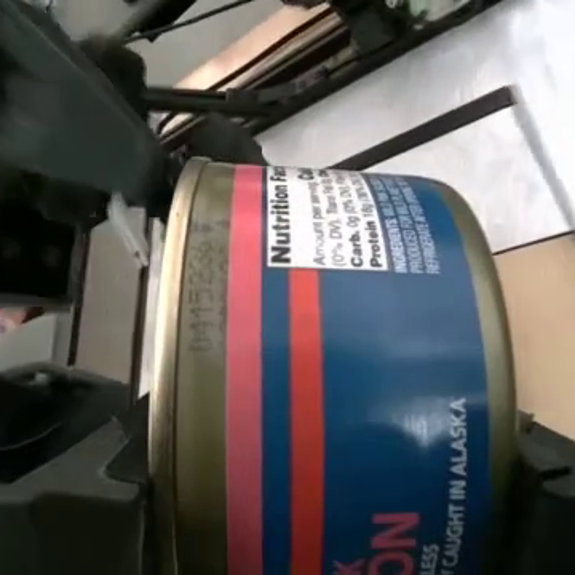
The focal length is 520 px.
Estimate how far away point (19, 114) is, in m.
0.129
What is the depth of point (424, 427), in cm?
6.0
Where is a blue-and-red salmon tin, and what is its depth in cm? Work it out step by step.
Location: (329, 376)
Endpoints: (155, 367), (511, 367)
Size in pixels = 511 - 155 = 356 px
Actual size ~ 4.3 cm
Depth = focal length * actual size / size in pixels = 520 * 4.3 / 356 = 6.3 cm
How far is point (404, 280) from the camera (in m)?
0.066
